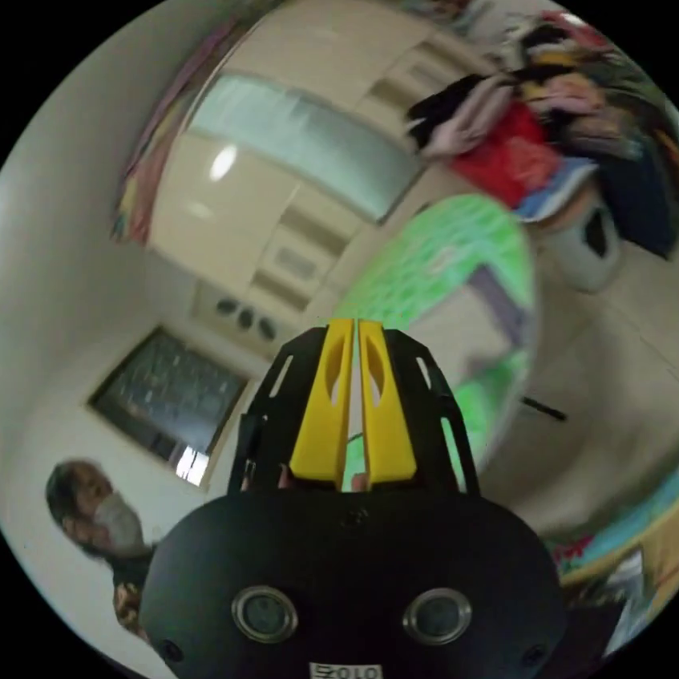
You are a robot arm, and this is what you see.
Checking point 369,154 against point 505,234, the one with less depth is point 505,234.
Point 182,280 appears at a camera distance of 202.0 centimeters.
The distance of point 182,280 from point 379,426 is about 265.4 centimeters.
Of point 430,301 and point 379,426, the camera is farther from point 430,301.
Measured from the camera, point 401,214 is 98.5 centimeters away.
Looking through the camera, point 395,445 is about 6.3 centimeters away.
